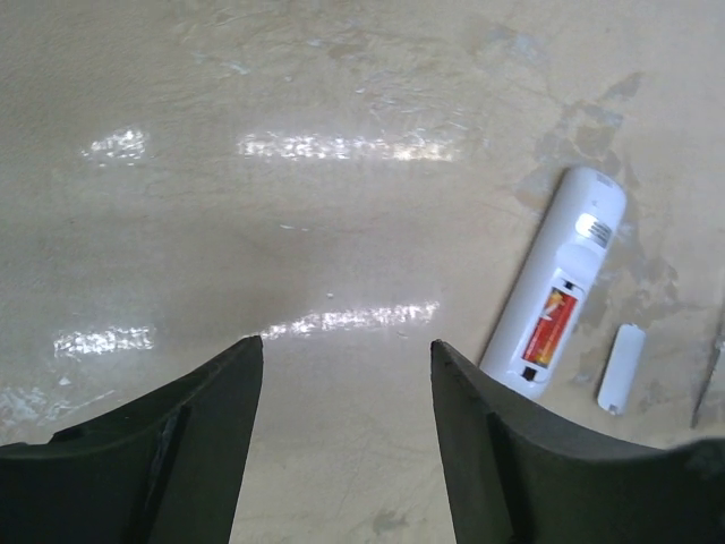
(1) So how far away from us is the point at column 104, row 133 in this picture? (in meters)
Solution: Roughly 0.184 meters from the viewpoint.
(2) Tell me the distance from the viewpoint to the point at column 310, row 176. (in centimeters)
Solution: 21.6 centimeters, roughly.
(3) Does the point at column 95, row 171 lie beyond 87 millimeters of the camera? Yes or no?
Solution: yes
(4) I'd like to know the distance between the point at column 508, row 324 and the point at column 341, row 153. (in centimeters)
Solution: I'd say 13.5 centimeters.
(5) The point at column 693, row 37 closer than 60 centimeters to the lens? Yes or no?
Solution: yes
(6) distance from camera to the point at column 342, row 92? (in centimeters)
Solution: Depth: 21.4 centimeters.
